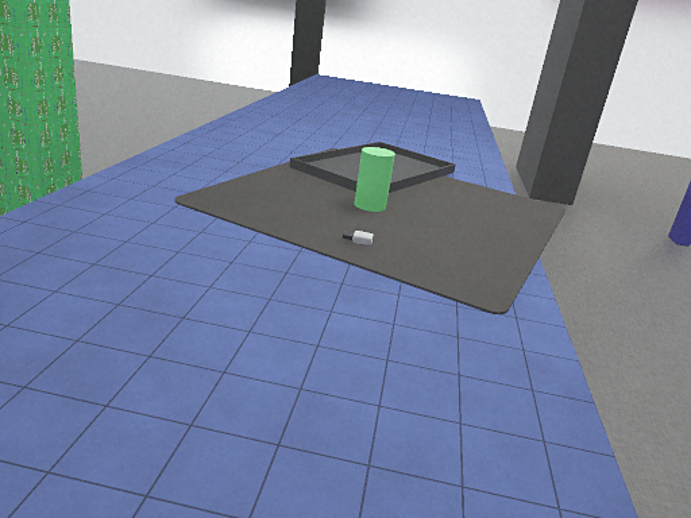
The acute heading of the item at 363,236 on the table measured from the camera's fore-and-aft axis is 83°.
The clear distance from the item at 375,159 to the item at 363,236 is 9.6 cm.
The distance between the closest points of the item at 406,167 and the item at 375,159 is 1.3 cm.
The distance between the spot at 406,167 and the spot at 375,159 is 24.3 cm.
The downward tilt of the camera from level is 25°.
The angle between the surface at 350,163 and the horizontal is 0°.
